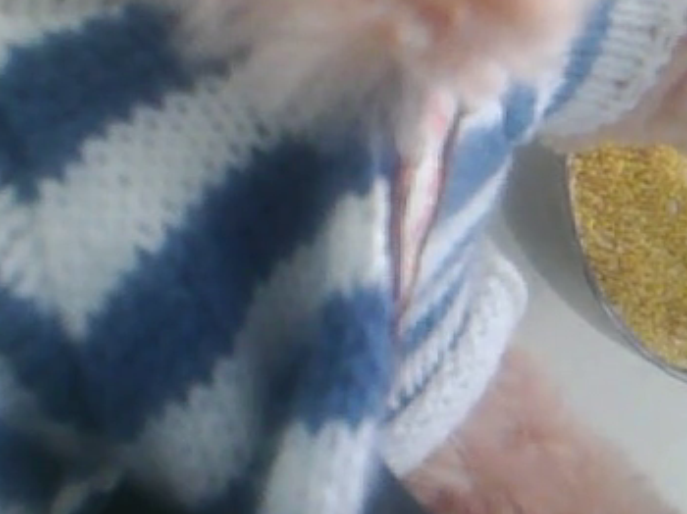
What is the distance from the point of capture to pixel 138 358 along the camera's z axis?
72 mm

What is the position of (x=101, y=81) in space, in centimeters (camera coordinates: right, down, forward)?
(-1.8, -1.3, 6.9)

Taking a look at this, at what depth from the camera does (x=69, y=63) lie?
6.9cm

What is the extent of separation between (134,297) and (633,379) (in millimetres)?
281

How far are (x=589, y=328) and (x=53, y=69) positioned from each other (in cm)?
26.8

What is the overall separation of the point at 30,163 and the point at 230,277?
0.056 feet

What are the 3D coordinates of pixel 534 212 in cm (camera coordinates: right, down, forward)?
(4.6, -1.1, 24.1)

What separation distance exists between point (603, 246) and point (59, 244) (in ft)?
0.604

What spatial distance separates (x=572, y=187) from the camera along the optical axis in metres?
0.218

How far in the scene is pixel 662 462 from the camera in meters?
0.343

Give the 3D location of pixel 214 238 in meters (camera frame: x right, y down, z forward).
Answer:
(-0.010, -0.001, 0.071)

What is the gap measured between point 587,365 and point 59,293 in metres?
0.269

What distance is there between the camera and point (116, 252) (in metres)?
0.070

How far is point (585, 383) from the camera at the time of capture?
1.054ft

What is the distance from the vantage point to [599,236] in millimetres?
234

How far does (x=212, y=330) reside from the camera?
0.235 ft

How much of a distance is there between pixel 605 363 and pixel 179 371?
0.269m

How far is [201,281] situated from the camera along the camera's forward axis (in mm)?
71
